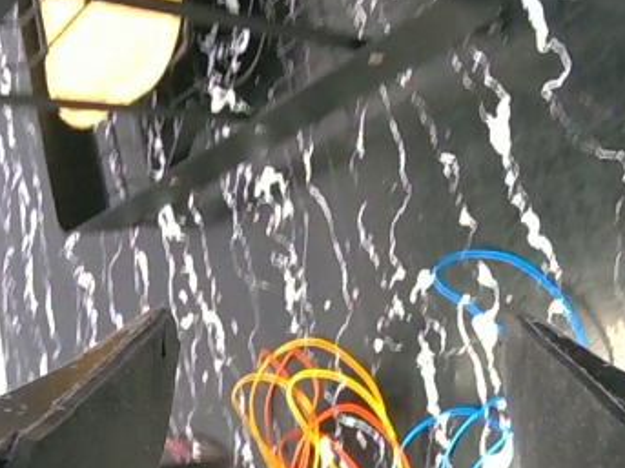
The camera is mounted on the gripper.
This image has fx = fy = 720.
[request] What depth does the camera see the spot at pixel (172,157) at? No need to be exact. Tell me briefly.
[reply] The spot at pixel (172,157) sits about 60 cm away.
[request] Camera distance of the spot at pixel (591,93)? No need to be exact. Tell me briefly.
[reply] That's 34 cm.
[request] What is the distance between the camera and the spot at pixel (243,337)? No need to be exact. Tell me briefly.
[reply] That's 54 cm.
